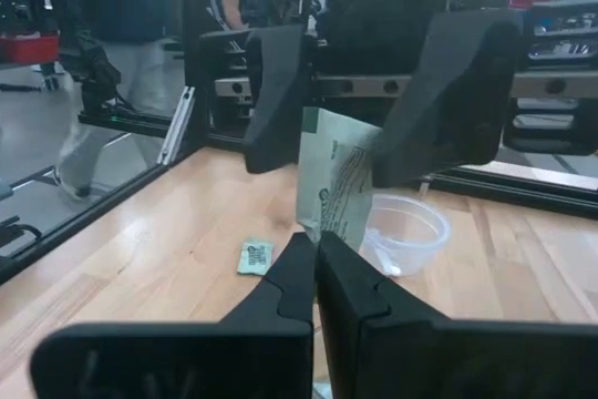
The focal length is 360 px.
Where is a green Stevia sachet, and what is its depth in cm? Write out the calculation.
Location: (338, 188)
Edges: (299, 175), (371, 183)
Span in pixels = sqrt((371 - 299)^2 + (183 - 175)^2) = 72 px
True span ≈ 2.0 cm
Distance = focal length * true span / span in pixels = 360 * 2.0 / 72 = 10.0 cm
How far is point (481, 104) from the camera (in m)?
0.121
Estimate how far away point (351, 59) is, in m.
0.159
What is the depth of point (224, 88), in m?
0.191
